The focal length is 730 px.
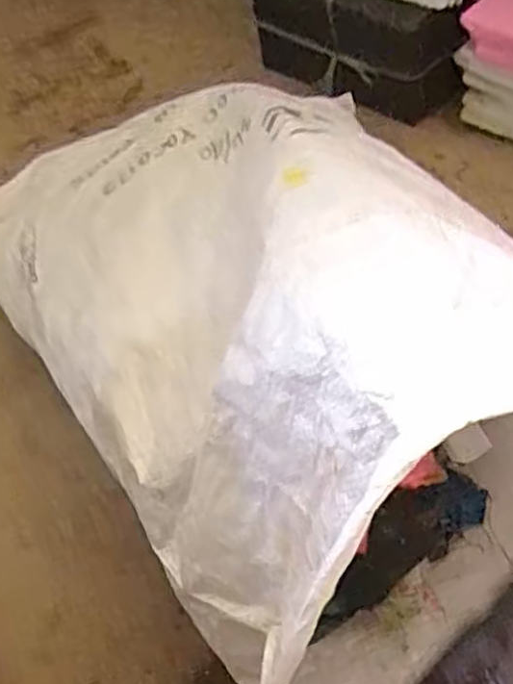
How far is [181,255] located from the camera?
1.922 ft

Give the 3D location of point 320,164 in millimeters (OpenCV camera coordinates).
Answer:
(47, -115, 514)

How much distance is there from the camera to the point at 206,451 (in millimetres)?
459

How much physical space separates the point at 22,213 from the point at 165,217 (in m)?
0.28

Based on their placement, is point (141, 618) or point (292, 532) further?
point (141, 618)

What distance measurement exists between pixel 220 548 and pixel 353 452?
160 millimetres

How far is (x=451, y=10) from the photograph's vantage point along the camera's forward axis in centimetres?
94.2

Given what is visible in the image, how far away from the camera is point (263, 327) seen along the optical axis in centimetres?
41.4

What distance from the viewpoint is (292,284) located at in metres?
0.41

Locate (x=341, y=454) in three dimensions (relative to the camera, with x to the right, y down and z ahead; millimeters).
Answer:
(43, 57, 353)

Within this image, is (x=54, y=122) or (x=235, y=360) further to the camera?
(x=54, y=122)

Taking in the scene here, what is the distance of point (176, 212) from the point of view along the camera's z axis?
0.62 meters

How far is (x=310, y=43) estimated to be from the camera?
1.04m

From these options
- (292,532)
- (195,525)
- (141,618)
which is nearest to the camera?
(292,532)

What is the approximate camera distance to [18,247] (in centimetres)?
79.8

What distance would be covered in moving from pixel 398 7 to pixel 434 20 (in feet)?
0.16

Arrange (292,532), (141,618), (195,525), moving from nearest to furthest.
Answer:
(292,532) → (195,525) → (141,618)

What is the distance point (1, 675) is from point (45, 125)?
797mm

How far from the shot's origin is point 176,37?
4.419 feet

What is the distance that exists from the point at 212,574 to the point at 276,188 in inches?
10.18

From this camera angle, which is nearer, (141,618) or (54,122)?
(141,618)

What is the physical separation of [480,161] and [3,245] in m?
0.60

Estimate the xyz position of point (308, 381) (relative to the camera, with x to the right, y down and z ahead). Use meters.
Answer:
(0.028, 0.022, 0.373)
